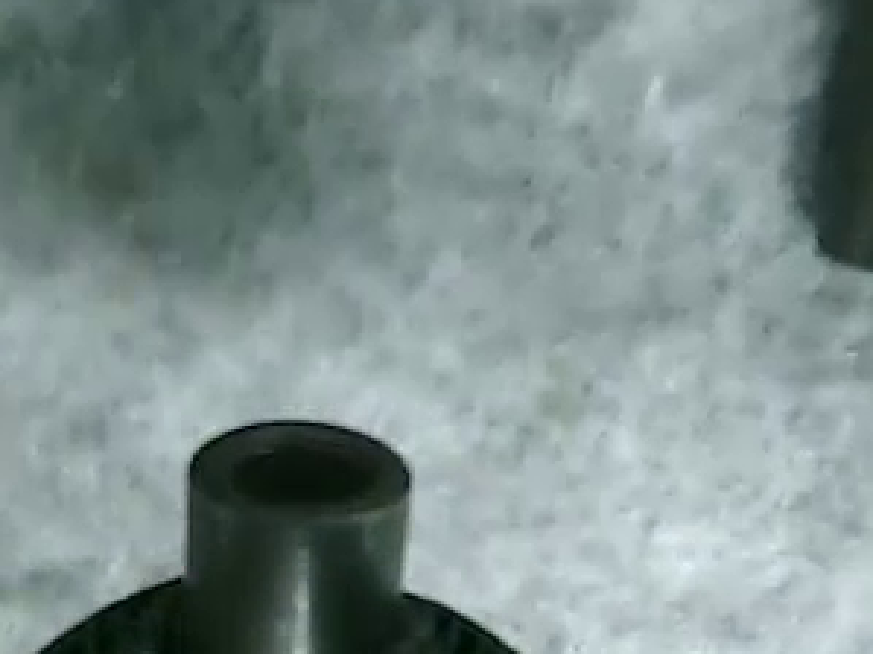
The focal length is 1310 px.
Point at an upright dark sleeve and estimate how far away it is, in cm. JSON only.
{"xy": [299, 626], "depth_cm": 10.3}
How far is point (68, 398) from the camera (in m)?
0.163
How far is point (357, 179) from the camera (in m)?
0.154
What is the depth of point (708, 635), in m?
0.176
